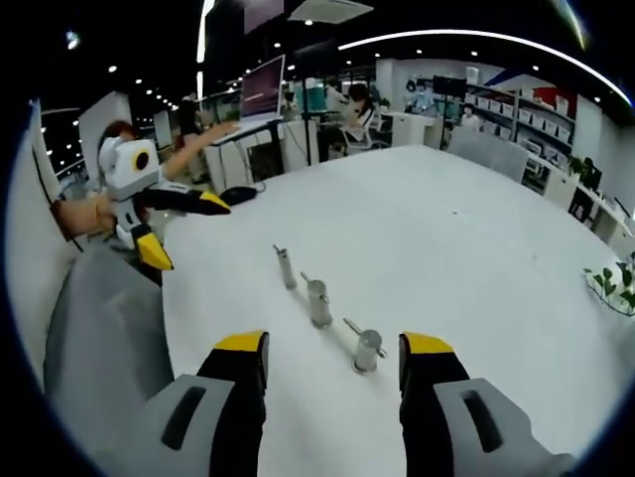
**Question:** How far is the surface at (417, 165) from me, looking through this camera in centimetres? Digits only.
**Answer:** 68.6

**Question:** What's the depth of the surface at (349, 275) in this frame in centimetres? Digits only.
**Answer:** 29.6

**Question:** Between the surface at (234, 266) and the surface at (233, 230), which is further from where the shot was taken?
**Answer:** surface at (233, 230)

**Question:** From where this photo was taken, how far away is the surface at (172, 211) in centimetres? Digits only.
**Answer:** 23.8

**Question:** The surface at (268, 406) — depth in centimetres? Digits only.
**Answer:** 15.7

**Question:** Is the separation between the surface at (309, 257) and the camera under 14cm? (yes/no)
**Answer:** no

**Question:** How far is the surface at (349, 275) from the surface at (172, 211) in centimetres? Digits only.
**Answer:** 27.5

